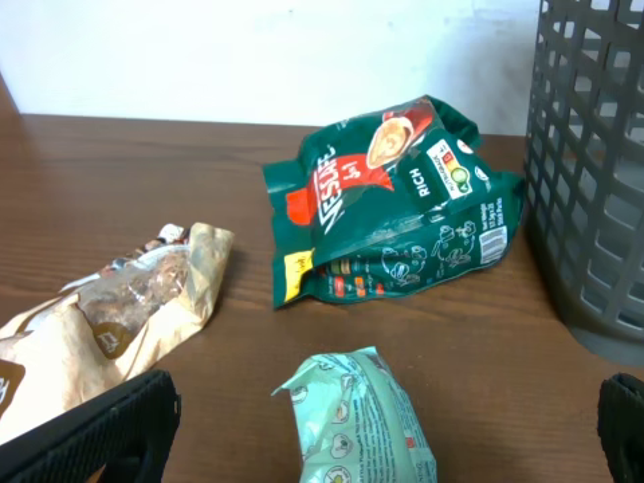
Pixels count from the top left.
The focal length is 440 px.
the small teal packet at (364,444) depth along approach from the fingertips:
7 centimetres
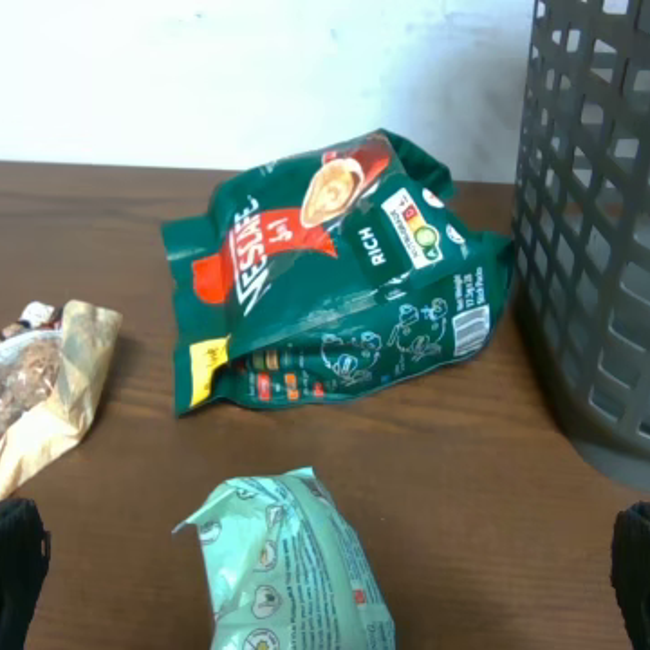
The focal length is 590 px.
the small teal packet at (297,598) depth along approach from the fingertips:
7 centimetres
